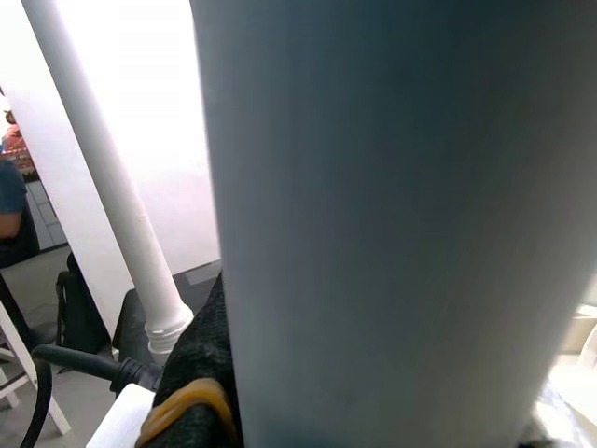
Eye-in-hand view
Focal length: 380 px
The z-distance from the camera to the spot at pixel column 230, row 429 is 2.4 inches.
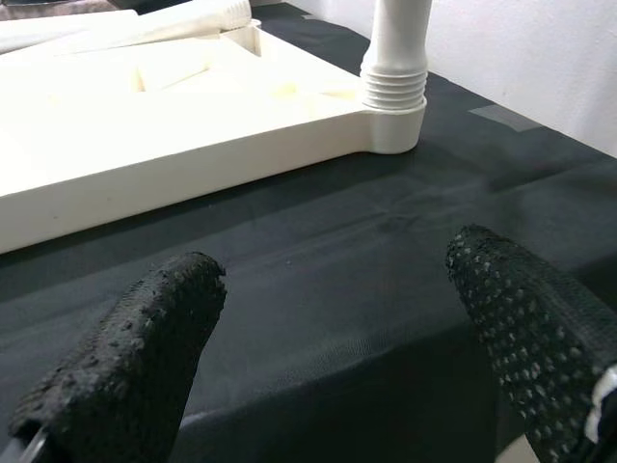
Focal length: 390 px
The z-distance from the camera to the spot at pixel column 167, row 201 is 9.9 inches.
